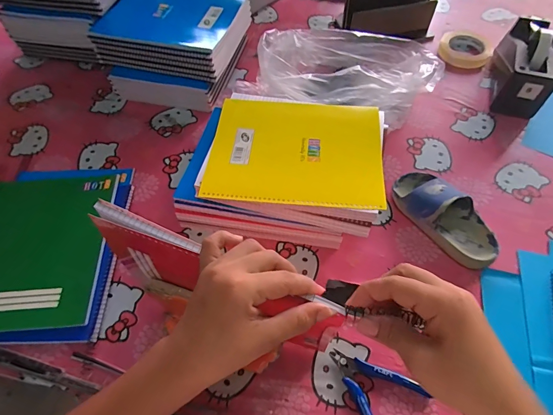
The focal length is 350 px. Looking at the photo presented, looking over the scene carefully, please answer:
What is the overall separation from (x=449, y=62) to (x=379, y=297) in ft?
2.387

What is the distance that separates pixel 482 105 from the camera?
69.9cm

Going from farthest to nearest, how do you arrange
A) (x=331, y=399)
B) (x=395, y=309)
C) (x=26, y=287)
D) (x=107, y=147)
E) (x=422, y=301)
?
(x=107, y=147) > (x=26, y=287) > (x=331, y=399) > (x=395, y=309) > (x=422, y=301)

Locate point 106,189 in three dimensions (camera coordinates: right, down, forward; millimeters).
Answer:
(-279, -29, 575)

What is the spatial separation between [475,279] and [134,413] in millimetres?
466

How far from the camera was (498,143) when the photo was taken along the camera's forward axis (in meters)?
0.645

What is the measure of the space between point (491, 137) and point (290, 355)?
1.765 ft

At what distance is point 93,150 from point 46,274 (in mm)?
247

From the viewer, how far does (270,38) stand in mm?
639

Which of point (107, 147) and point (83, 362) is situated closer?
point (83, 362)

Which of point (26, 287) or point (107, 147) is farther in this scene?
point (107, 147)

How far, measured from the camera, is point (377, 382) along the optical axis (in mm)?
428

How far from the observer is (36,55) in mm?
788

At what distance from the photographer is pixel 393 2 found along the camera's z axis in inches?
31.03

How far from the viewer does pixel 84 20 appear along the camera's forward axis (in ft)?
2.396

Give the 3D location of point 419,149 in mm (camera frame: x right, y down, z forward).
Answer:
(261, -106, 637)

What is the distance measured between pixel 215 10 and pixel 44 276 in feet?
1.825

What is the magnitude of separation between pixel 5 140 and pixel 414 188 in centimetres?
74.3

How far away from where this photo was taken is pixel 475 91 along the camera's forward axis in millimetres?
726

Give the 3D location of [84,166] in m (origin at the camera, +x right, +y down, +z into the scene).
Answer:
(-0.343, -0.073, 0.625)

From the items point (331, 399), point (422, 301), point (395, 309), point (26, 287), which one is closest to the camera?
point (422, 301)

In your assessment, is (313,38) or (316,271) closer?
(316,271)

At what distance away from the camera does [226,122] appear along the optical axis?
0.550m
